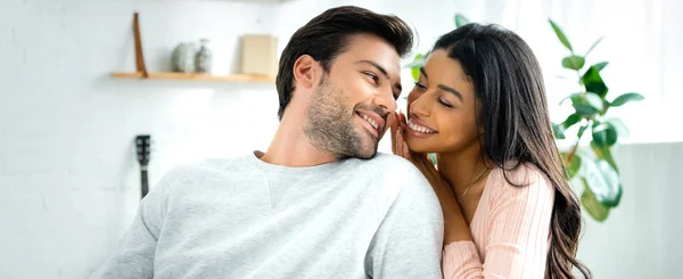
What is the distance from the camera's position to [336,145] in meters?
1.70

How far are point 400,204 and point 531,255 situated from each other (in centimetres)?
27

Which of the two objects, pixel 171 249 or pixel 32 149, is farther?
pixel 32 149

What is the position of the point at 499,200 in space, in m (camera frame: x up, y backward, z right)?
(-0.12, -1.50, 0.31)

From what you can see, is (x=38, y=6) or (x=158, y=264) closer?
(x=158, y=264)

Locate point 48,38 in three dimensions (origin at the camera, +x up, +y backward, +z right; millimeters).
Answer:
(557, -4195, -1610)

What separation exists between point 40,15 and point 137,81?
2.03 feet

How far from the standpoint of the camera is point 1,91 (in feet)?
13.5

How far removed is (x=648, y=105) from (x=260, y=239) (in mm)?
2589

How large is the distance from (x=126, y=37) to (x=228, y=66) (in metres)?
0.60

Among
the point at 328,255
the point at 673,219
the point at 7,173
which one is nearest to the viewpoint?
the point at 328,255

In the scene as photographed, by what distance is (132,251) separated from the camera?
1700mm

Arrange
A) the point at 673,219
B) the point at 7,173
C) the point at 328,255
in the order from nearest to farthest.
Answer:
1. the point at 328,255
2. the point at 673,219
3. the point at 7,173

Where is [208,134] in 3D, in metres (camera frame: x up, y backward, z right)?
(0.03, -4.48, -0.78)

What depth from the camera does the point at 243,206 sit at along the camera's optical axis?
1.63m

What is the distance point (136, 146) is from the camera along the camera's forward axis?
4.35m

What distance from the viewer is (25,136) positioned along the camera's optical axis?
4.19m

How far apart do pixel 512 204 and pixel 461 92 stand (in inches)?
10.8

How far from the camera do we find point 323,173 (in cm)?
166

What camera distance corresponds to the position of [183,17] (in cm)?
440

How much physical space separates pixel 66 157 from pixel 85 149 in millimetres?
112

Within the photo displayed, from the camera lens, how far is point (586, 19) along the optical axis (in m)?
3.83

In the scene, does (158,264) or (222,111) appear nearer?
(158,264)
